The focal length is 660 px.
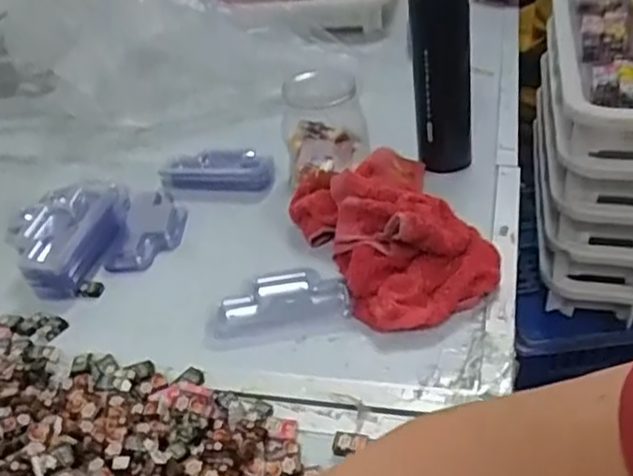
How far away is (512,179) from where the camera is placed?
29.70 inches

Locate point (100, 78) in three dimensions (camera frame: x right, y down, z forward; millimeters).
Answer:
(-283, -209, 867)

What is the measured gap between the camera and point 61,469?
474 mm

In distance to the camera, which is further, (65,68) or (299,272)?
(65,68)

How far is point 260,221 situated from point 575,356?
1.463 feet

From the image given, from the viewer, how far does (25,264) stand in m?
0.648

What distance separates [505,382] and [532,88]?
2.578 feet

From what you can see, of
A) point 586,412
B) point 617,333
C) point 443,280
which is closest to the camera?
point 586,412

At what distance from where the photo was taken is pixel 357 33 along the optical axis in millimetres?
1108

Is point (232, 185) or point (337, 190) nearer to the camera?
point (337, 190)

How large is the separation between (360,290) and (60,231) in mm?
333

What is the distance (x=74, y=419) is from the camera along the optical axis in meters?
0.516

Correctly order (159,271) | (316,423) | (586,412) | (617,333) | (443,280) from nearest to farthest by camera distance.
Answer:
(586,412)
(316,423)
(443,280)
(159,271)
(617,333)

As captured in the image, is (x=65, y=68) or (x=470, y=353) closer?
(x=470, y=353)

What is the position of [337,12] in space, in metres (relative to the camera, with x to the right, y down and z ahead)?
(0.034, -0.368, 1.079)

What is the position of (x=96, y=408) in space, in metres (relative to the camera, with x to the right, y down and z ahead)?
(-0.175, 0.135, 0.526)

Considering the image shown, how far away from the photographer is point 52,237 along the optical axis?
694 millimetres

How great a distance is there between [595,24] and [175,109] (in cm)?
58.5

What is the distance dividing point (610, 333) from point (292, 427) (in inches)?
20.29

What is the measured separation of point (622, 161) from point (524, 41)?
0.765 meters

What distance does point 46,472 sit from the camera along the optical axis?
0.472 meters

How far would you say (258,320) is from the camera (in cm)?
59.9

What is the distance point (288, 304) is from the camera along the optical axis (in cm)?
61.8
